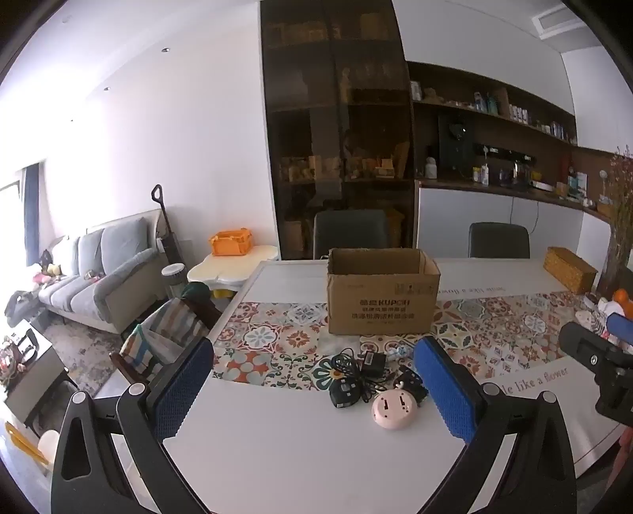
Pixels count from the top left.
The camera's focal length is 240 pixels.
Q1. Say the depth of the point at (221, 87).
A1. From the look of it, the point at (221, 87) is 1.42 metres from the camera.

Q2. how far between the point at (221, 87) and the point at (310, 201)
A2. Taking depth into account, the point at (221, 87) and the point at (310, 201) are 1.24 metres apart.

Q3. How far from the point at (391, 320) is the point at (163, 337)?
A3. The point at (163, 337) and the point at (391, 320) are 0.54 metres apart.

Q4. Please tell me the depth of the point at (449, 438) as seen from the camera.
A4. Seen from the camera, the point at (449, 438) lies at a depth of 0.27 metres.

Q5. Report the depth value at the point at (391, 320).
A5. From the viewpoint of this photo, the point at (391, 320) is 0.50 metres away.

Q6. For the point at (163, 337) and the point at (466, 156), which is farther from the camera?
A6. Of the point at (163, 337) and the point at (466, 156), the one farther from the camera is the point at (466, 156).

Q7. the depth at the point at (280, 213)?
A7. Measured from the camera, the point at (280, 213) is 1.47 metres away.

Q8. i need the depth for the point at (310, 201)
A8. From where the picture was taken, the point at (310, 201) is about 1.47 metres away.

